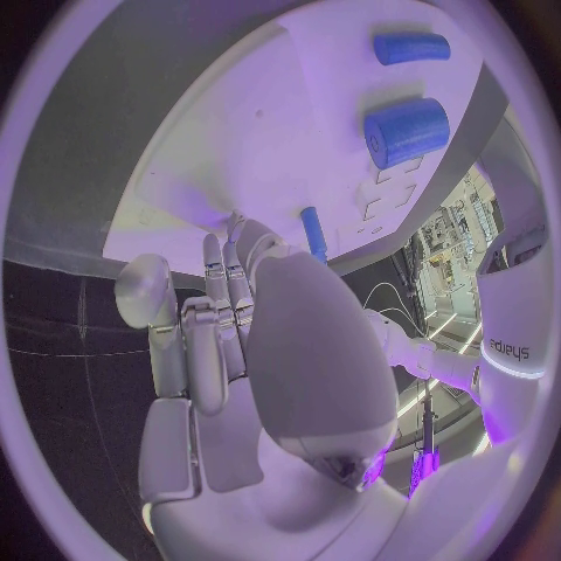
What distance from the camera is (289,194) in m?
0.14

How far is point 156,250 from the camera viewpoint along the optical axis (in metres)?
0.15

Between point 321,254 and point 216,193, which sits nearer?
point 216,193

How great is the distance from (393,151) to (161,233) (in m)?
0.20

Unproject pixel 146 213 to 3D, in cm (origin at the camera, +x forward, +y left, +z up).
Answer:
(10.7, 11.3, 4.7)

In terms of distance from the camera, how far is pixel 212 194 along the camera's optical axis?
0.11 m

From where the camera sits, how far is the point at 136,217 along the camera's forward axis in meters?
0.11

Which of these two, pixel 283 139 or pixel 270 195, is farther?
pixel 270 195

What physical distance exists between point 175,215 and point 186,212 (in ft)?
0.03

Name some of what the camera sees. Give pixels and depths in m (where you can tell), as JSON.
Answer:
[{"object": "thinner blue rod", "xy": [410, 48]}, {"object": "thick blue cylinder", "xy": [406, 130]}, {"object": "small blue peg", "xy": [313, 231], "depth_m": 0.142}]

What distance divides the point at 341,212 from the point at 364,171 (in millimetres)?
62

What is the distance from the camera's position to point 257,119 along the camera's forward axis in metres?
0.07

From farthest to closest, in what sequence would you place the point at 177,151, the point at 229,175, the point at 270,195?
1. the point at 270,195
2. the point at 229,175
3. the point at 177,151

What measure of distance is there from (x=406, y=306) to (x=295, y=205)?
2.668ft

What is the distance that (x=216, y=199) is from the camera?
0.376 feet

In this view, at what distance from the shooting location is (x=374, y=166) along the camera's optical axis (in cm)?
11.7

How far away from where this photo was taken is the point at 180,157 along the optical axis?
0.244ft

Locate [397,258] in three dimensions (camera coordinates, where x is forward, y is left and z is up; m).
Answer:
(0.681, -0.649, 0.088)
